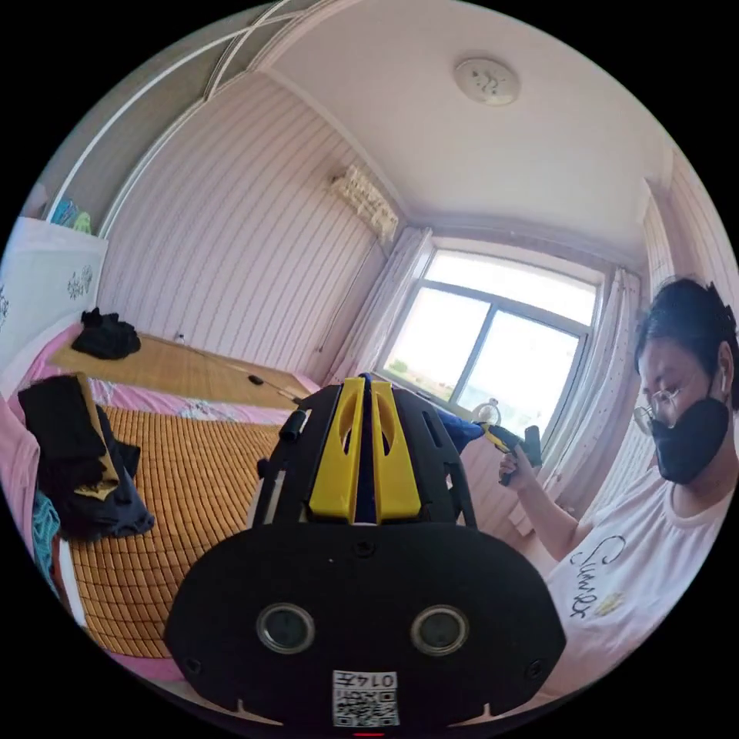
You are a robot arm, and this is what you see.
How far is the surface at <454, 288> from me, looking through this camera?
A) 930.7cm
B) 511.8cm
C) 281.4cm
C)
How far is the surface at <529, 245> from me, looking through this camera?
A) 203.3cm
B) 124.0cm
A)
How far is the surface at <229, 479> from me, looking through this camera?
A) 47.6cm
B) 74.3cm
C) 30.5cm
B)
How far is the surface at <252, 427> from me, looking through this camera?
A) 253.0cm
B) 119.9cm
B)
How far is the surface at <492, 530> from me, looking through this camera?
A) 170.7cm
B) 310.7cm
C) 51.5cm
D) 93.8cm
A)
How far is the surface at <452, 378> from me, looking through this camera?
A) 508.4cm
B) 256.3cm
B)
